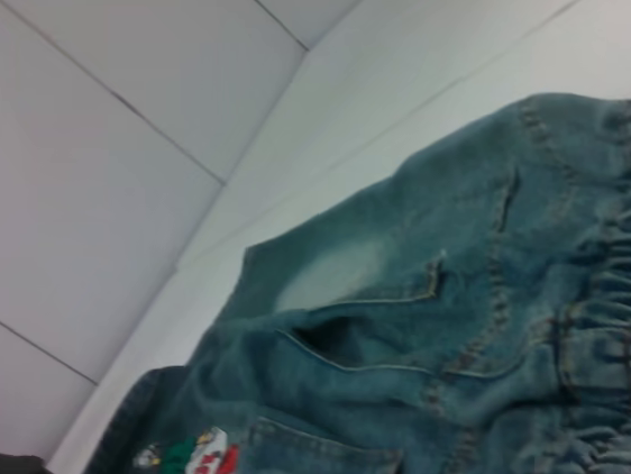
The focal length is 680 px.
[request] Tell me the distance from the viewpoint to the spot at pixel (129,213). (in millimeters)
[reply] 1031 mm.
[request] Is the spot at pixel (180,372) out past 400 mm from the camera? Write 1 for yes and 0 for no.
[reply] 1
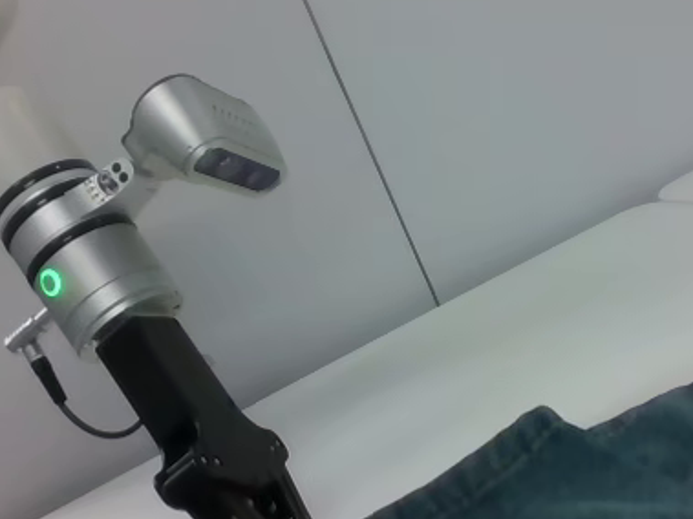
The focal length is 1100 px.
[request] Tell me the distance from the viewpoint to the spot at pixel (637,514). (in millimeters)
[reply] 401 mm.
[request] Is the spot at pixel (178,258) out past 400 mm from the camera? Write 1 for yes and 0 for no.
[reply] 1
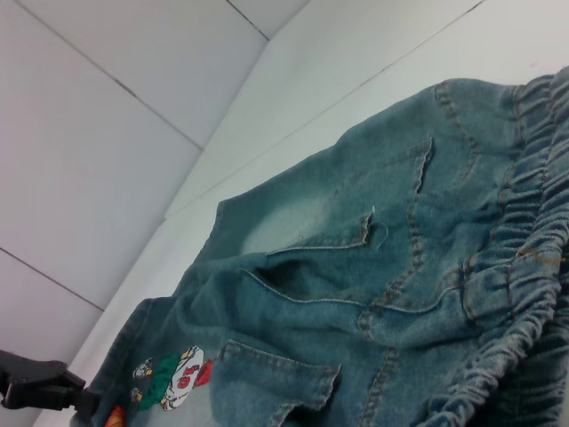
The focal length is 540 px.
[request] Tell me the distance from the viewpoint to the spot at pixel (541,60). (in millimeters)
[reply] 359 mm.
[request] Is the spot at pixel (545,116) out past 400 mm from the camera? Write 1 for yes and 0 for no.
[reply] 0
